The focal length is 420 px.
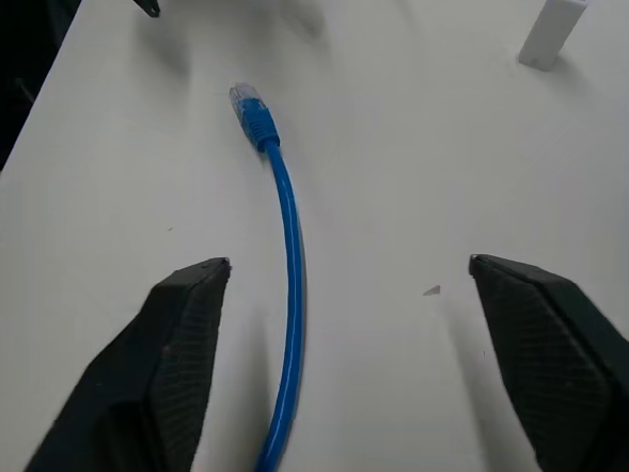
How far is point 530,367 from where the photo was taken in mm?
78

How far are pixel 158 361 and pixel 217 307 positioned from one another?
0.105 feet

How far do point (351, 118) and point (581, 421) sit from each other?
0.500 feet

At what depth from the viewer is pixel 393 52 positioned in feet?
0.718

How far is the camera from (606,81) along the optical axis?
0.213m

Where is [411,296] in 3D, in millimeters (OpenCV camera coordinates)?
(34, 21, 147)

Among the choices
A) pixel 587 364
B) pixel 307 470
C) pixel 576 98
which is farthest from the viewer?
pixel 576 98

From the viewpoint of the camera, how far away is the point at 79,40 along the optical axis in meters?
0.211

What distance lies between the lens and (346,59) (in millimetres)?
214

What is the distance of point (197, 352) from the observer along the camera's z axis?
0.254 feet

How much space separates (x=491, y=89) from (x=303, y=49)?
0.316ft

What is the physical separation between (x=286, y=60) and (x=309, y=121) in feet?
0.148

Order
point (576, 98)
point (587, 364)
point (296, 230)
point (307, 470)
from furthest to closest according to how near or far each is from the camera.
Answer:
point (576, 98) → point (296, 230) → point (307, 470) → point (587, 364)

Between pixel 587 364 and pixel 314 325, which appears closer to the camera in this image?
pixel 587 364

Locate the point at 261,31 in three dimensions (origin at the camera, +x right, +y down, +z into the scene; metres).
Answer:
(-0.028, -0.109, 0.223)

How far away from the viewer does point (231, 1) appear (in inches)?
9.28

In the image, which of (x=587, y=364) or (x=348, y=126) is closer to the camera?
(x=587, y=364)

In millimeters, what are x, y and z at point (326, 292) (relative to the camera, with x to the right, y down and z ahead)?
(4, 19, 146)

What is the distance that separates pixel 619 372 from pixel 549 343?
0.040ft

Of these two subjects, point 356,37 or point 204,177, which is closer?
point 204,177

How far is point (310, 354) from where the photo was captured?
135 millimetres

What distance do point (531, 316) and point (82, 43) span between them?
0.235 metres

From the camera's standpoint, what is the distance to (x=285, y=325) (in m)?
0.140
